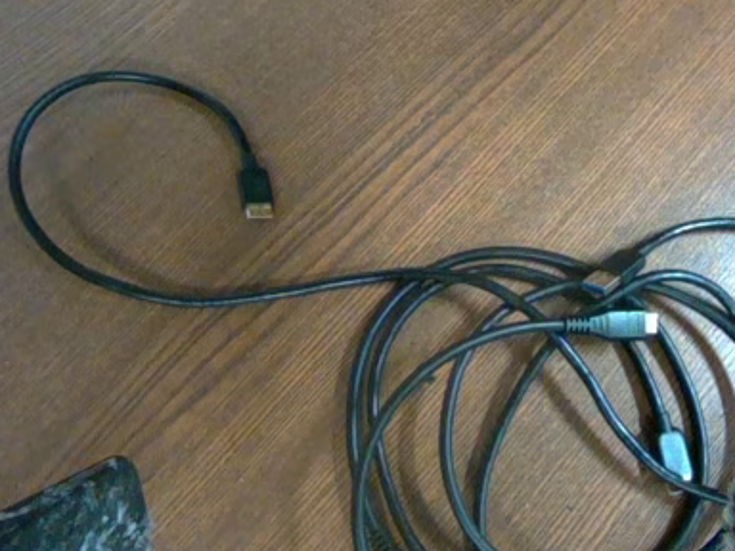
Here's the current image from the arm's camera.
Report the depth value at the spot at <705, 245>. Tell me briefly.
The distance from the camera to the spot at <705, 245> is 0.290 metres.
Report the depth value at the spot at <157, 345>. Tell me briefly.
The distance from the camera to the spot at <157, 345> is 0.310 metres.
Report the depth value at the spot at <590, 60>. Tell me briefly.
The distance from the camera to the spot at <590, 60> is 0.328 metres.
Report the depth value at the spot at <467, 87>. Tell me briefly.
The distance from the camera to the spot at <467, 87> is 0.331 metres.
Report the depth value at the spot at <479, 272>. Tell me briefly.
The distance from the camera to the spot at <479, 272> is 0.298 metres.
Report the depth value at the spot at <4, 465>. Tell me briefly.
The distance from the camera to the spot at <4, 465> is 0.302 metres.
